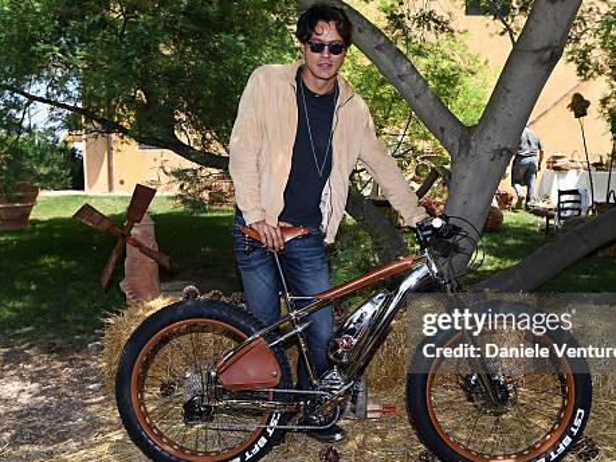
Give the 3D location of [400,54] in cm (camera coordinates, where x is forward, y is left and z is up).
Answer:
(584, -71, 135)

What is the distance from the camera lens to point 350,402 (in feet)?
14.3

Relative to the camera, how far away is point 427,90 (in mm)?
5840

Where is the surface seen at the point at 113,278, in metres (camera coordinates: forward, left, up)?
(10.04, 2.54, -0.62)

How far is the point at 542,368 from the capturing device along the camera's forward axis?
414 cm

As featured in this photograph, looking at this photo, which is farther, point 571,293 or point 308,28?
point 571,293

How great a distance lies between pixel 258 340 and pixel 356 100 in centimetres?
141

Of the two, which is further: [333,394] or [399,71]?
[399,71]

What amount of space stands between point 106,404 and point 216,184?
3.57 meters

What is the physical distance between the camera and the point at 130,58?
7.33m

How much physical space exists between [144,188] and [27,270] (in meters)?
3.97

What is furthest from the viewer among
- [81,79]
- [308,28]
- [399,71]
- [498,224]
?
[498,224]

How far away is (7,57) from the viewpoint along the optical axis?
8.29m

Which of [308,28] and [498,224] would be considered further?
[498,224]

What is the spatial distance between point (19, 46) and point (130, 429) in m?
5.56

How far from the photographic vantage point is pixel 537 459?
4.08m

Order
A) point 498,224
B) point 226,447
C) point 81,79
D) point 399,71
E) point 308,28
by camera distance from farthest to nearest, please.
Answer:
point 498,224 > point 81,79 > point 399,71 > point 226,447 > point 308,28

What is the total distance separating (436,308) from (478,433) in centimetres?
100

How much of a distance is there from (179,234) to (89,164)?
1055cm

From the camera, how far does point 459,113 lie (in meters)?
11.2

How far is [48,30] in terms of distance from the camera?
8.22 m

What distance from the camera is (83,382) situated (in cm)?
628

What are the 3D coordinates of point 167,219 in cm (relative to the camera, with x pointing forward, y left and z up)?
(1668, 306, 25)
